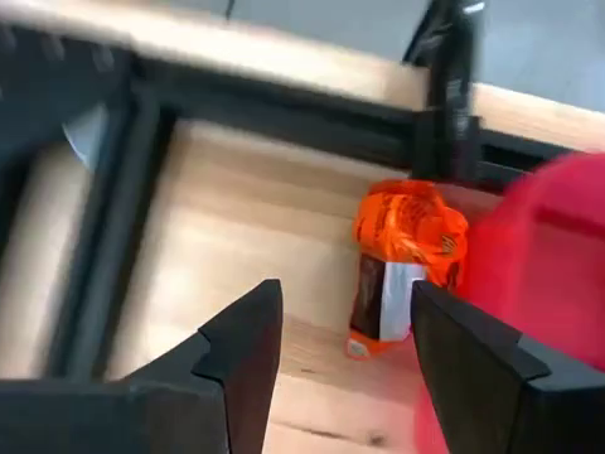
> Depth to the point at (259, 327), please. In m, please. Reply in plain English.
The point at (259, 327) lies at roughly 0.077 m from the camera.
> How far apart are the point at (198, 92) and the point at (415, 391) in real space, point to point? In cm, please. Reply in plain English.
distance from the point at (198, 92) to the point at (415, 391) is roughly 14.8 cm
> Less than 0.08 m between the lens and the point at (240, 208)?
no
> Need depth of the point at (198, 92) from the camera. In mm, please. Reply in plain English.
From the viewpoint of this photo, the point at (198, 92) is 162 mm away.
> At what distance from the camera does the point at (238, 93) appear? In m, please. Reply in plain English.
The distance between the lens and the point at (238, 93) is 0.163 m.
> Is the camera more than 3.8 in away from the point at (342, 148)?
yes
